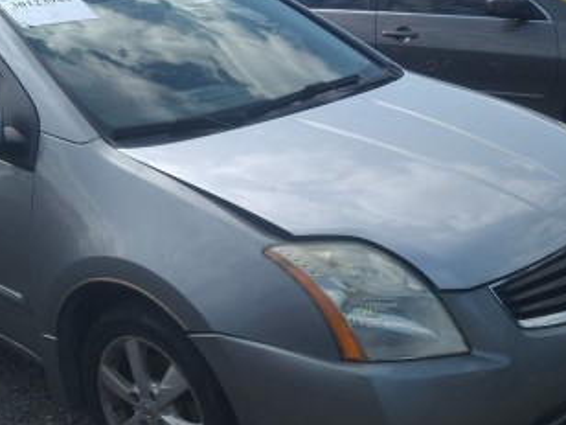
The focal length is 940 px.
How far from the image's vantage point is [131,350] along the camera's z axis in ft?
9.43

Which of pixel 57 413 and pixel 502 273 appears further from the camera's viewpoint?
pixel 57 413

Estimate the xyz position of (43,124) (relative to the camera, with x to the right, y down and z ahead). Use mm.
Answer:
(-801, -295, 3099)

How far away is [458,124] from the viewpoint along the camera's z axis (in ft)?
11.2

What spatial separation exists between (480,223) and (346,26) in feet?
15.0

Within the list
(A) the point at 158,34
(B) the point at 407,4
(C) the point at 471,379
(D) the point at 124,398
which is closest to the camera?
(C) the point at 471,379

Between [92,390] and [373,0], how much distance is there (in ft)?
15.2

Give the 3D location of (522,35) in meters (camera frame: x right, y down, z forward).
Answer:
(1.60, -1.18, 6.49)

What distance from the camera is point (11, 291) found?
3.25 m

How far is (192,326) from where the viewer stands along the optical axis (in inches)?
103

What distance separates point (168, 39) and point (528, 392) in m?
1.89

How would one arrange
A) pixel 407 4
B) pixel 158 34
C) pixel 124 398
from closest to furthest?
pixel 124 398 < pixel 158 34 < pixel 407 4

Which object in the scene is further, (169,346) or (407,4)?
(407,4)

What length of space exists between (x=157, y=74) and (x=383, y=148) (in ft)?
2.88

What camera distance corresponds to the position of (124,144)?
3004 millimetres

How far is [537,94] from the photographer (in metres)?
6.50

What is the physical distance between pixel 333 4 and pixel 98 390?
4700mm

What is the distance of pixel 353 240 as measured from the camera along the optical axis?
2586 millimetres

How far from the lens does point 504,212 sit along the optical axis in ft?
9.14

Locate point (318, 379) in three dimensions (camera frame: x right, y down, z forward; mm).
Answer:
(91, 433, 2450)

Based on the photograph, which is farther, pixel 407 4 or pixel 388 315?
pixel 407 4

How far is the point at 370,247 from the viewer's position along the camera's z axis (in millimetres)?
2580
